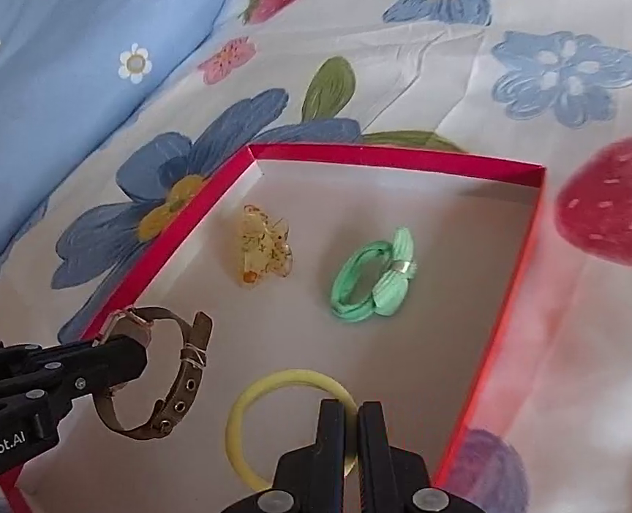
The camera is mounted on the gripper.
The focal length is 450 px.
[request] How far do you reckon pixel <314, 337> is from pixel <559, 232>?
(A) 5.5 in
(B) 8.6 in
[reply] A
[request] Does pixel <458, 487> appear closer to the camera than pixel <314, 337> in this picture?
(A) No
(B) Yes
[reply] B
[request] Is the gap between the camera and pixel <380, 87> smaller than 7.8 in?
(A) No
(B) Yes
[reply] A
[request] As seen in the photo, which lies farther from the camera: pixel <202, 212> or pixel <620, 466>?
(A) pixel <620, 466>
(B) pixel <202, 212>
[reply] B
